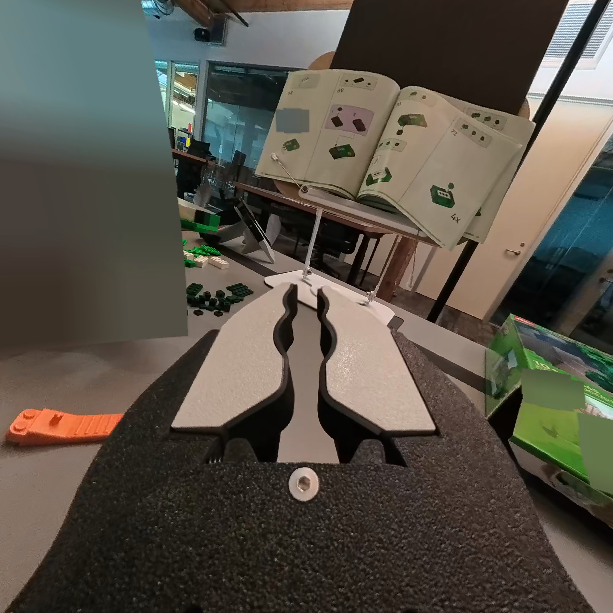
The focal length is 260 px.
[request] Tell me how far into the scene the booklet stand located at (348,202) sits, measured from the camera.
[1] 0.5 ft
[2] 1.3 ft
[3] 0.3 ft
[4] 0.8 ft
[reply] 2
[request] Tell me how far into the scene the point at (261,147) sits, measured from the camera.
[1] 52.6 ft
[2] 98.7 ft
[3] 14.9 ft
[4] 28.0 ft
[reply] 3
[request] Tell me how far into the scene the point at (328,88) sits, measured from the camera.
[1] 0.6 ft
[2] 2.7 ft
[3] 1.3 ft
[reply] 3
[request] Tell me how far into the scene the point at (260,78) sits, measured from the camera.
[1] 8.6 ft
[2] 22.4 ft
[3] 13.9 ft
[reply] 3
[request] Tell me how far into the scene the point at (50,392) sits, measured from the camera.
[1] 2.7 ft
[2] 0.6 ft
[3] 1.2 ft
[reply] 2
[request] Tell me how far into the scene the point at (255,23) sits, measured from the camera.
[1] 25.3 ft
[2] 3.4 ft
[3] 13.0 ft
[4] 6.7 ft
[reply] 3
[request] What's the z-distance of the point at (571,334) from the camera?
[1] 8.3 ft
[2] 13.1 ft
[3] 20.8 ft
[reply] 1
